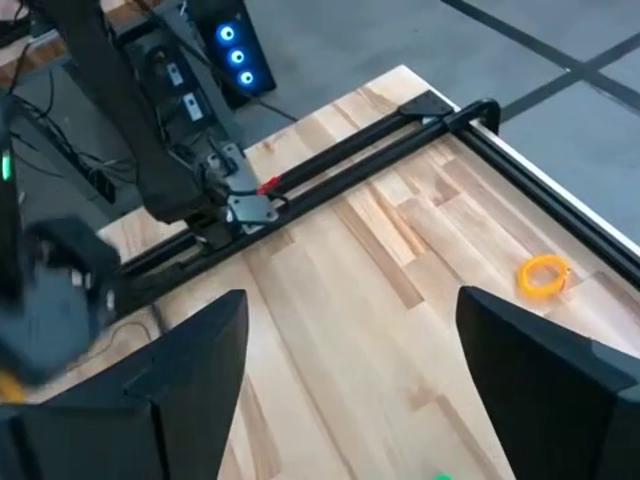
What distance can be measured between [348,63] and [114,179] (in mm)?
1235

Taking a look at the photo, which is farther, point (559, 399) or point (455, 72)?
point (455, 72)

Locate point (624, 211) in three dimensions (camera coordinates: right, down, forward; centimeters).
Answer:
(97.5, -9.2, 137.8)

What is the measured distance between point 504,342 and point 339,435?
39.3 cm

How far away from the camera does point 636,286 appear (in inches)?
17.33

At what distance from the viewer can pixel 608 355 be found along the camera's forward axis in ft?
0.230

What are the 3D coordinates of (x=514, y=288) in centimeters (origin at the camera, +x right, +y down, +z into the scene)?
(21.2, 5.3, 47.4)

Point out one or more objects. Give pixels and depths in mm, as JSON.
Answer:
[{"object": "orange spring keychain", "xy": [544, 278], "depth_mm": 471}, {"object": "black frame rail", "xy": [336, 159], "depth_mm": 633}, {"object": "wooden table", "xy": [336, 288], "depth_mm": 530}]

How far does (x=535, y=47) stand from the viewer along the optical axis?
6.207ft

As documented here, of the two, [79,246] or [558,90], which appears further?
[558,90]

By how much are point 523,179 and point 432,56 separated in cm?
170.8

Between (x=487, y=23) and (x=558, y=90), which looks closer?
(x=558, y=90)

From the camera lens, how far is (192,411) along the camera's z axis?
69 millimetres

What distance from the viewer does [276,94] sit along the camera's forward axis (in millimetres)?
2152

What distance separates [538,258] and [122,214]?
153.3cm

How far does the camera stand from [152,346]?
7.4cm

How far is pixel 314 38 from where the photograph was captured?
2350 mm

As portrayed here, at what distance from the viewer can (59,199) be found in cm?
204.3
